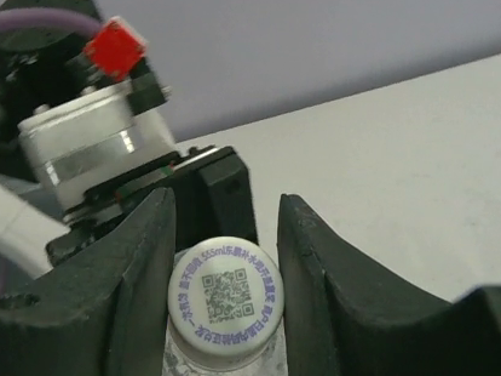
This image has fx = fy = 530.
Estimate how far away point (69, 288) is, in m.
0.080
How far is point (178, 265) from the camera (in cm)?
13.1
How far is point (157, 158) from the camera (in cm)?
25.4
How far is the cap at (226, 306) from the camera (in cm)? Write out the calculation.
Real size ≈ 2.9 cm
Edge pixels: (226, 237), (226, 360)
Size in the image = 360 - 237 = 123 px
Depth = focal length * real size / size in the image = 530 * 2.9 / 123 = 12.5 cm
